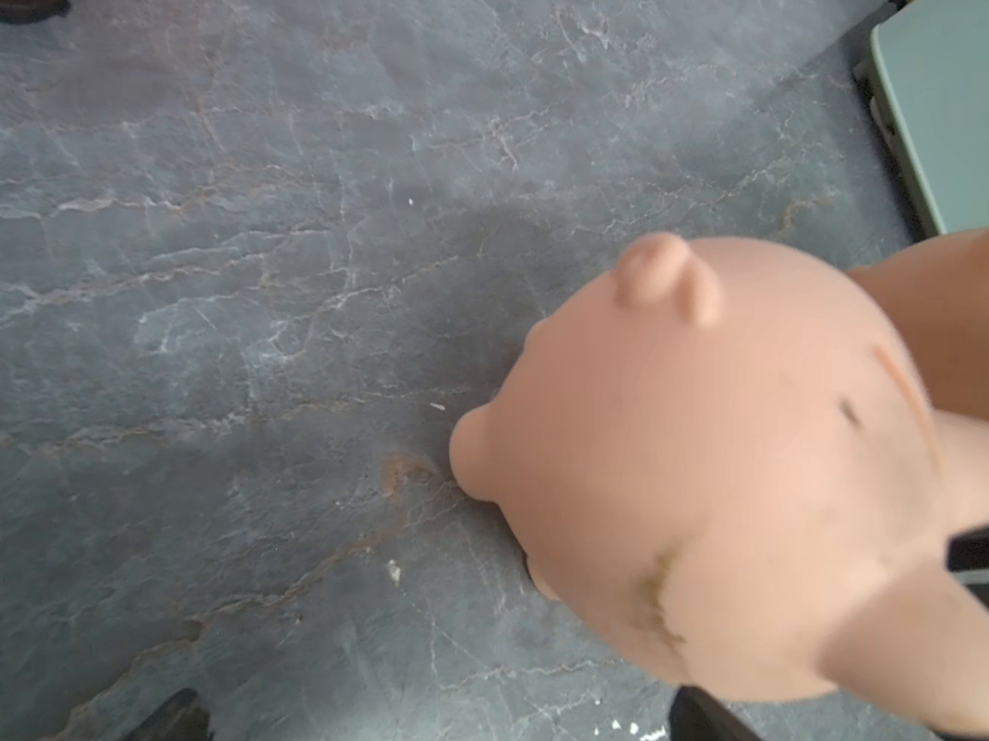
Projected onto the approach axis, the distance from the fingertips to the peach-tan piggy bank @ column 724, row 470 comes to 2 cm.
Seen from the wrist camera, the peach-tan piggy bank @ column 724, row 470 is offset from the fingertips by 5 cm right.
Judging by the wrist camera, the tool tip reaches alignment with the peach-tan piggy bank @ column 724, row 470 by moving up.
